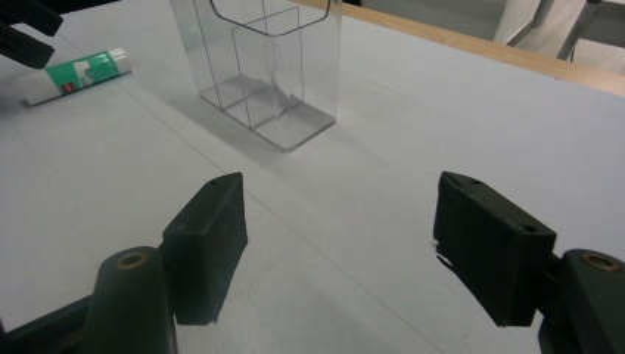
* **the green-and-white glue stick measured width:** 2.5cm.
